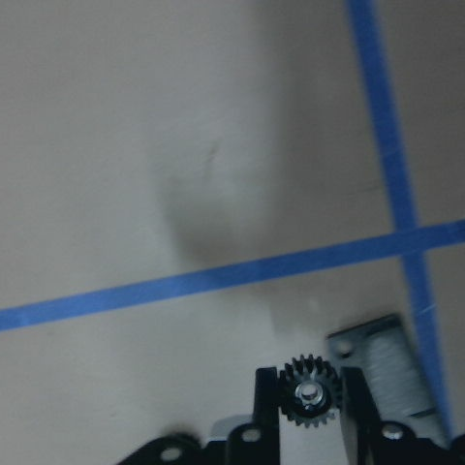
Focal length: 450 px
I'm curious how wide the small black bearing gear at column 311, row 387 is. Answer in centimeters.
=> 1.9
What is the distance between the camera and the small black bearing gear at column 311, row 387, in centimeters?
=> 14.3
